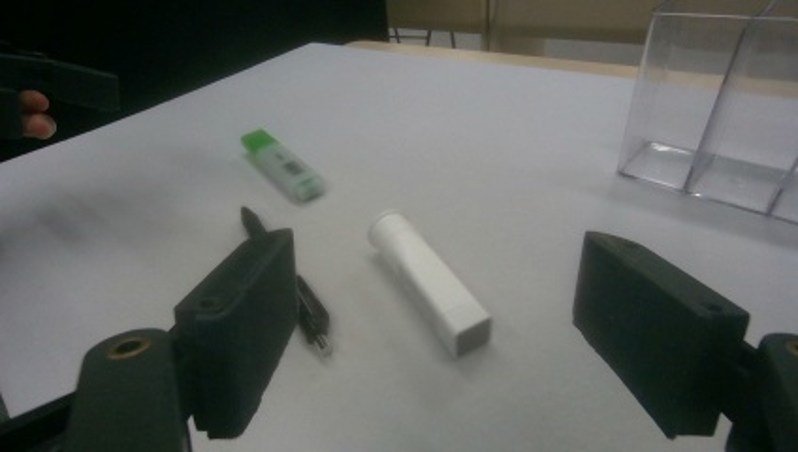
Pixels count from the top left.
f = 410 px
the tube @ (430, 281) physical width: 25 mm
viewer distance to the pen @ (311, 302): 211 mm
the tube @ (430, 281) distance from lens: 195 mm
